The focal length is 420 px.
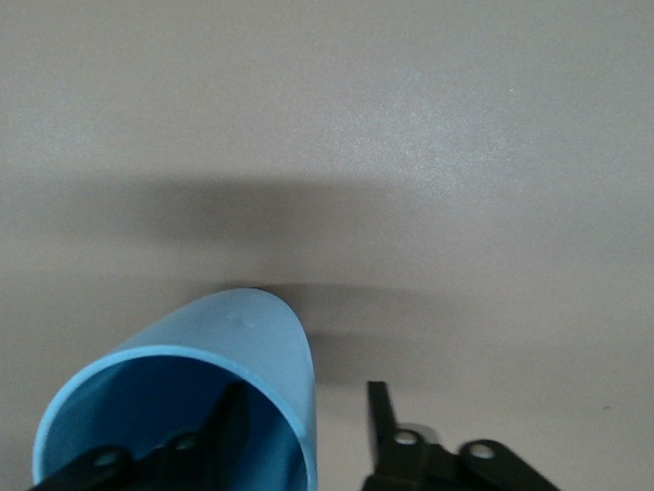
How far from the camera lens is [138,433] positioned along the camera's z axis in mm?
155

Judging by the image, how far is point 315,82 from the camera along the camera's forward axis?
189 millimetres

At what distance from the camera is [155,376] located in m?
0.17

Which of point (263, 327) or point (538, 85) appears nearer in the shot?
point (263, 327)

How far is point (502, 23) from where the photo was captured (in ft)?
0.59

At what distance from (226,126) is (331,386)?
0.449ft

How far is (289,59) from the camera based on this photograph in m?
0.19

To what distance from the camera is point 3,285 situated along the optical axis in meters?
0.21

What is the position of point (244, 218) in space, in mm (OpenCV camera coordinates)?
(-39, -13, 201)

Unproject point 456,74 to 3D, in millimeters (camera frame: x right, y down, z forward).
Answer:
(57, -76, 185)

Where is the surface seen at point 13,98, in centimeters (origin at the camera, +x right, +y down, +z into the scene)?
(-14.5, -6.8, 19.5)

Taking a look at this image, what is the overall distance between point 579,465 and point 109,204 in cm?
27.3

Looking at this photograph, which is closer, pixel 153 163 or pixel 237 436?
pixel 237 436

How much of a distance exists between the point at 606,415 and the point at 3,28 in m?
0.34

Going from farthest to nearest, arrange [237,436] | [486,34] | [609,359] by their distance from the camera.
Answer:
[609,359] → [486,34] → [237,436]

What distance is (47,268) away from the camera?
0.21 metres

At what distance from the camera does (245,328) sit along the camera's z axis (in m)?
0.14

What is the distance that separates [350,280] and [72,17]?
6.79 inches

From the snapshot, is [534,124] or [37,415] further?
[37,415]

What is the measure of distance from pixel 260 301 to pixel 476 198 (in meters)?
0.11

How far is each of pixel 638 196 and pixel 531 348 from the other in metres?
0.09

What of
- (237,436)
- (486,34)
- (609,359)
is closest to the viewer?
(237,436)

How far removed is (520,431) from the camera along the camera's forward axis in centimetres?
21.2
